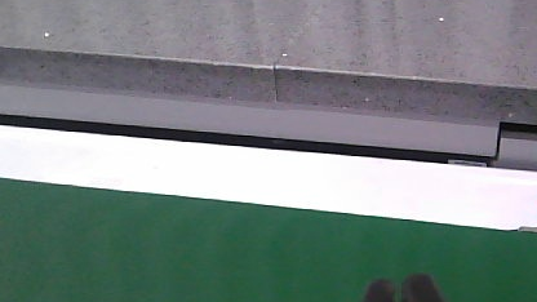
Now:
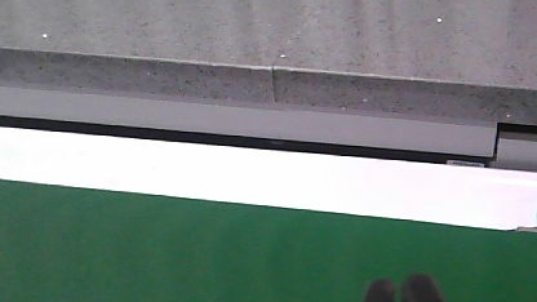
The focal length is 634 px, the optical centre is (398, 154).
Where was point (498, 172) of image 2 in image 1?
[502, 171]
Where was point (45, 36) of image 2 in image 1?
[47, 35]
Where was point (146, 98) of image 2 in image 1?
[148, 97]
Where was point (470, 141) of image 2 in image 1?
[472, 140]
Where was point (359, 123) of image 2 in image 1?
[361, 122]
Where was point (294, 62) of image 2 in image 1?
[296, 61]
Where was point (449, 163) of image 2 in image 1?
[451, 162]
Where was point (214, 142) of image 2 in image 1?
[216, 141]
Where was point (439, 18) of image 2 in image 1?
[441, 17]
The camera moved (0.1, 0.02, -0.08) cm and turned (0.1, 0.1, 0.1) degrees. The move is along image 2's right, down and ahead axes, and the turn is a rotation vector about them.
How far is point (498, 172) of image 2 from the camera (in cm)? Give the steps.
In image 1: (502, 171)
Lens distortion: small
Corrected for the turn = (502, 171) rotated by (-0.1, -0.1, -0.1) degrees = (501, 172)
Disparity in x = 501 - 498 = 3 px, too small to triangulate
Estimated depth: about 63.6 cm
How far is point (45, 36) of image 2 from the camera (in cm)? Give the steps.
In image 1: (47, 35)
Lens distortion: small
Corrected for the turn = (47, 35) rotated by (-0.1, -0.1, -0.1) degrees = (45, 37)
Disparity in y = 37 - 36 = 1 px, too small to triangulate
Estimated depth: about 65.9 cm
